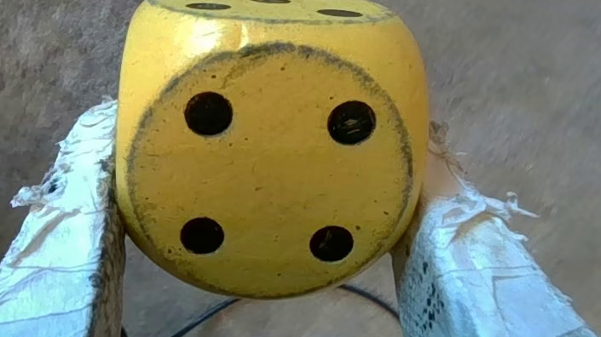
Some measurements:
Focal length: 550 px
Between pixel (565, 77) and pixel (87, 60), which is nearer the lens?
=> pixel (87, 60)
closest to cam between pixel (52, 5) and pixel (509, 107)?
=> pixel (52, 5)
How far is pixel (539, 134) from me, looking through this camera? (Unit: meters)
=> 0.599 m
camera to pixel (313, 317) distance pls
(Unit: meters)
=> 0.601 m
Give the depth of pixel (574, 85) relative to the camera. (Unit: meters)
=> 0.594 m
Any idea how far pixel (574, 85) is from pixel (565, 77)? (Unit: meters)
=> 0.013 m
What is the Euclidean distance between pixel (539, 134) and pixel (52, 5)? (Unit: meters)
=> 0.502 m
